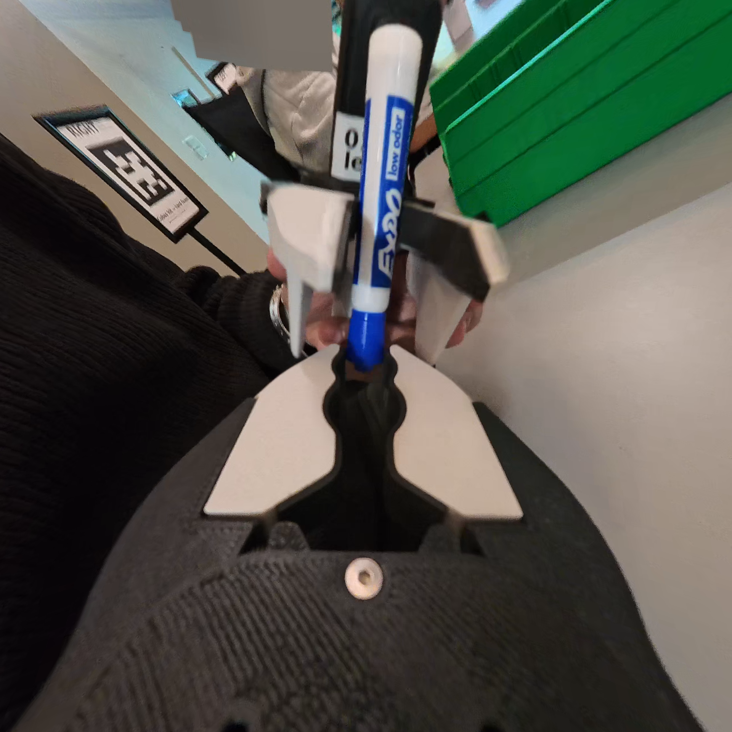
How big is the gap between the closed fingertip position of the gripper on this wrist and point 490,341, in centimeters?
12.2

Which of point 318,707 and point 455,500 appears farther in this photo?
point 455,500

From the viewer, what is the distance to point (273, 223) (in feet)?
0.29

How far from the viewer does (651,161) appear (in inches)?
8.85

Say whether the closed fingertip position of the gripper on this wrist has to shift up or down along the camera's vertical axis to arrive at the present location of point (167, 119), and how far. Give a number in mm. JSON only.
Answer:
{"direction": "up", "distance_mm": 2631}

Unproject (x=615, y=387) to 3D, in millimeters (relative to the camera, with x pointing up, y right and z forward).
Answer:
(-11, 128, 157)

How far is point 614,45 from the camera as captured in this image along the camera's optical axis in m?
0.19

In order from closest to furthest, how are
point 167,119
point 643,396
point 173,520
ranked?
point 173,520 < point 643,396 < point 167,119

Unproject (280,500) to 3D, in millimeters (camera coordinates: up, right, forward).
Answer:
(-29, -19, 66)

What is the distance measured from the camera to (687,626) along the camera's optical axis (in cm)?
10.4

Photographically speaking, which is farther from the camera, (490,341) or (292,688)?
(490,341)

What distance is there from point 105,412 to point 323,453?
18.0 centimetres

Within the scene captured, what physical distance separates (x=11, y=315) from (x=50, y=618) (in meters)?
0.15

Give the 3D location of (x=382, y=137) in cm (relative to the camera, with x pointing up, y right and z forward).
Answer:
(7.6, 0.5, 10.2)

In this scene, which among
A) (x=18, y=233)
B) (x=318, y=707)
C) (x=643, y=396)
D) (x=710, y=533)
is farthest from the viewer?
(x=18, y=233)

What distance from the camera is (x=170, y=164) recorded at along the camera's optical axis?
3.13 m

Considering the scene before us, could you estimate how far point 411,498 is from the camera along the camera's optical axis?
2.76 inches

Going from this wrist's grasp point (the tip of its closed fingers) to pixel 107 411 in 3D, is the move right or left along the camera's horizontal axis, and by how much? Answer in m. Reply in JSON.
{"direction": "left", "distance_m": 0.155}

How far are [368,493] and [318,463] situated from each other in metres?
0.19

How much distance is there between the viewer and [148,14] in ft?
11.77

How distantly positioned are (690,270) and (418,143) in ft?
1.72

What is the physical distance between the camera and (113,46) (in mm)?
3031

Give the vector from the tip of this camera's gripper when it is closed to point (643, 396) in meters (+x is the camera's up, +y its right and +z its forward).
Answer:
(-0.022, 0.134, 0.002)

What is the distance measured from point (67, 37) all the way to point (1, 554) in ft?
14.87

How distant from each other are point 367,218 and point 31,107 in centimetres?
437.2

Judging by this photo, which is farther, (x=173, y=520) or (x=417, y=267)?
(x=417, y=267)

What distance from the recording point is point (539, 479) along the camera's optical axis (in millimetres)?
72
